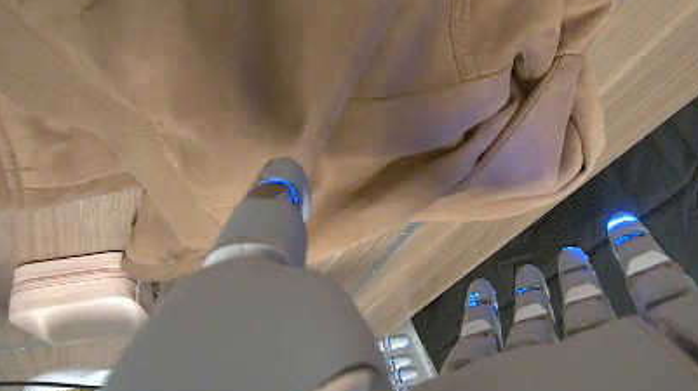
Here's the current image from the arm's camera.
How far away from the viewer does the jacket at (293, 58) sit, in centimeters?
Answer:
The jacket at (293, 58) lies at roughly 17.8 cm from the camera.
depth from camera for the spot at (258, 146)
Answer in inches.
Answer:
The spot at (258, 146) has a depth from the camera of 7.5 in.
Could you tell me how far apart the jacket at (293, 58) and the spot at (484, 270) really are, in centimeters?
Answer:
distance from the jacket at (293, 58) to the spot at (484, 270) is roughly 77.0 cm
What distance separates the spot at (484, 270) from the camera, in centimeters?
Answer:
The distance from the camera to the spot at (484, 270) is 83.8 cm.
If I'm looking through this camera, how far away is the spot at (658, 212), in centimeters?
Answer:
The spot at (658, 212) lies at roughly 54.2 cm from the camera.
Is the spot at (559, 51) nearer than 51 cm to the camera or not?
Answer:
yes
